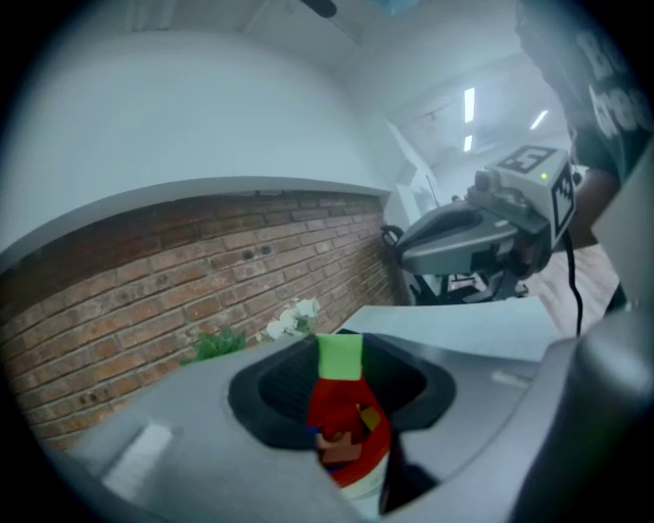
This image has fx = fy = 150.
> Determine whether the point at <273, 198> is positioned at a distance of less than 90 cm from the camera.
Yes
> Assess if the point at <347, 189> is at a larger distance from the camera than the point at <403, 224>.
No
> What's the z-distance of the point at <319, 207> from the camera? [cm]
76.1
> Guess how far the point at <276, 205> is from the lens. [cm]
60.2
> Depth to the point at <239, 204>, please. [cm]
49.8
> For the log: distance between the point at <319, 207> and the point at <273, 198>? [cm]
24.4
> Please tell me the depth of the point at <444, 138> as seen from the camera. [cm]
271.9
